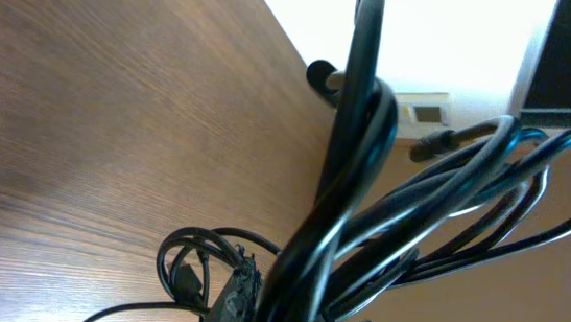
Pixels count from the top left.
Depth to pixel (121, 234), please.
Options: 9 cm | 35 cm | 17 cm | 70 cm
35 cm
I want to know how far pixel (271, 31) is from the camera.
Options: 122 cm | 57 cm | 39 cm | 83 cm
57 cm
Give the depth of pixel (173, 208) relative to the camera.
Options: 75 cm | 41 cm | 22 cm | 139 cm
41 cm
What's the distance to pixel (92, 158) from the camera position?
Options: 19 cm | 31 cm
31 cm
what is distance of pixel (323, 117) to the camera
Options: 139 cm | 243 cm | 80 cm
80 cm
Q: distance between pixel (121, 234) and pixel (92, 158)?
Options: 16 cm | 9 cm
9 cm
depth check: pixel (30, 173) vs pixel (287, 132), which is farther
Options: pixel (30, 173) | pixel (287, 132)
pixel (287, 132)
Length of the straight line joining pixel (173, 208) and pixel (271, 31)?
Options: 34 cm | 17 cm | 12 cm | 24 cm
34 cm
